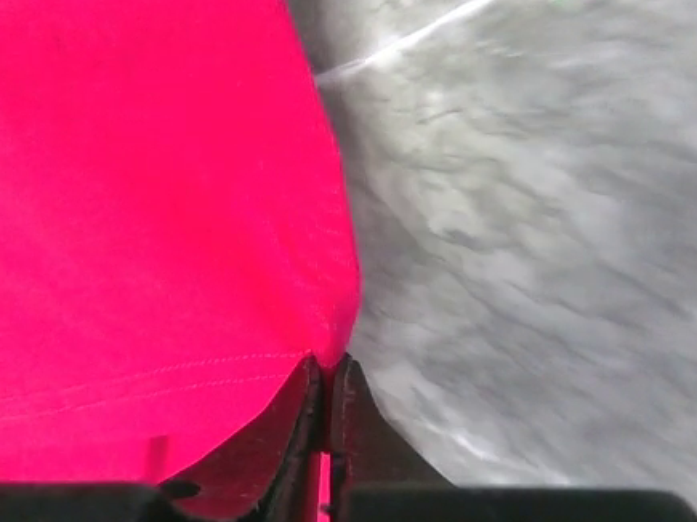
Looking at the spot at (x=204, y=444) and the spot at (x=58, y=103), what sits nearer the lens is the spot at (x=58, y=103).
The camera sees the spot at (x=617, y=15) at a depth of 12.4 centimetres.
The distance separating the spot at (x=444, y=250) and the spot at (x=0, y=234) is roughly 11.0 centimetres.
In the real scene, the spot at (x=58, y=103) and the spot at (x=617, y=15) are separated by 11.8 centimetres, point to point.
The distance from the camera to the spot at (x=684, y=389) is 16.2 centimetres.
